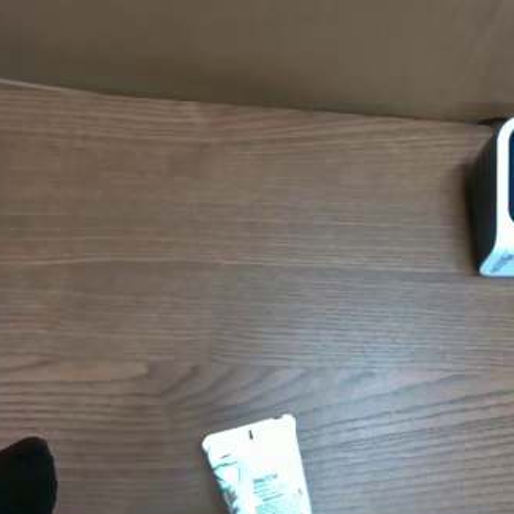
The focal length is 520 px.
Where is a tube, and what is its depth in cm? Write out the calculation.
Location: (255, 459)
Opposite edges: (229, 506), (308, 490)
Apparent size = sqrt((308 - 229)^2 + (506 - 490)^2) = 81 px
True size ≈ 6.1 cm
Depth = focal length * true size / apparent size = 520 * 6.1 / 81 = 39.2 cm
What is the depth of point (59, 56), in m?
0.461
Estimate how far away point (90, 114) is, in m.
0.480
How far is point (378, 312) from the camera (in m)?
0.456
